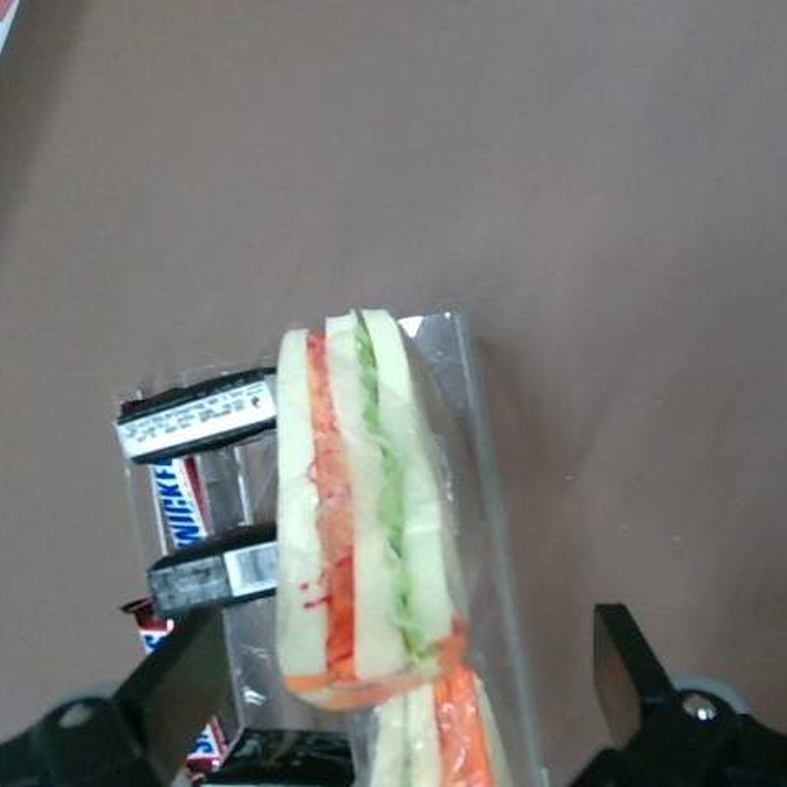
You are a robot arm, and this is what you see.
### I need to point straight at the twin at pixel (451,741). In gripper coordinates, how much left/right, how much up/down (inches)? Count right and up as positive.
(0.3, -3.6)

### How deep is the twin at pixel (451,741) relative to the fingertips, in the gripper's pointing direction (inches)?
3.0

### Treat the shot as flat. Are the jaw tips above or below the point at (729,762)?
Above.

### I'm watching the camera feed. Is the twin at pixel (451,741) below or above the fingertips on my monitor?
Below.

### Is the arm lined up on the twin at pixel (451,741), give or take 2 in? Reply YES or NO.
NO.

